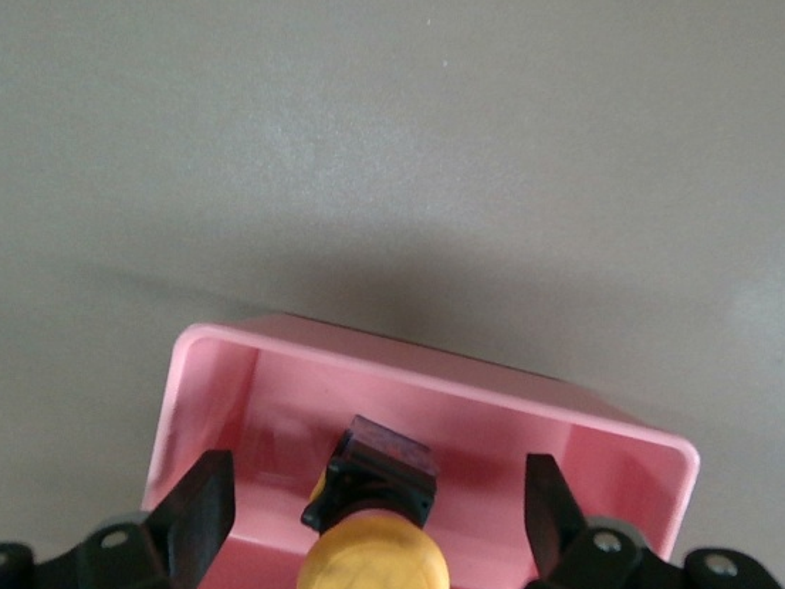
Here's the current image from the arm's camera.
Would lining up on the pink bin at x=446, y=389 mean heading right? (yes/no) yes
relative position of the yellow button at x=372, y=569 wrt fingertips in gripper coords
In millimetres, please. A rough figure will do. left: 1 mm; down: 10 mm; back: 31 mm
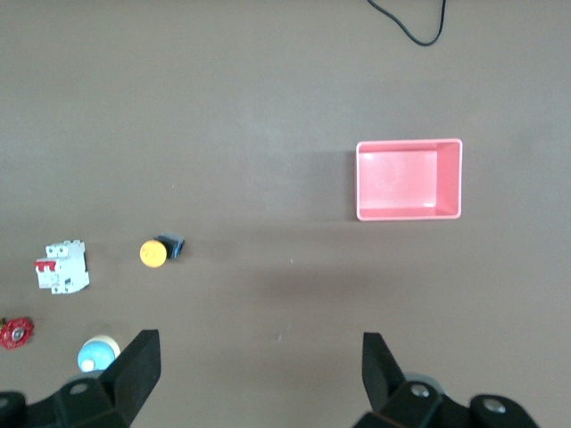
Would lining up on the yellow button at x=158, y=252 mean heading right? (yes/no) no
